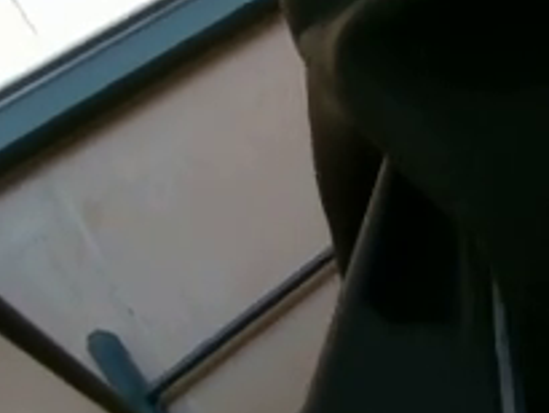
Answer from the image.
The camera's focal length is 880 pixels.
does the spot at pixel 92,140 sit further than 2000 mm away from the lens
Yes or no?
No
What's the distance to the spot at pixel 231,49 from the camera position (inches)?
Roughly 54.1 in
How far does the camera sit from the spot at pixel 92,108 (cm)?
Roughly 139.9 cm
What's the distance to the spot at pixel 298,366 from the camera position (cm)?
Roughly 117.9 cm
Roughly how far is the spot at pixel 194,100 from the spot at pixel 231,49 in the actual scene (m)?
Roughly 0.104 m
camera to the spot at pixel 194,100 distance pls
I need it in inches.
Roughly 52.8 in
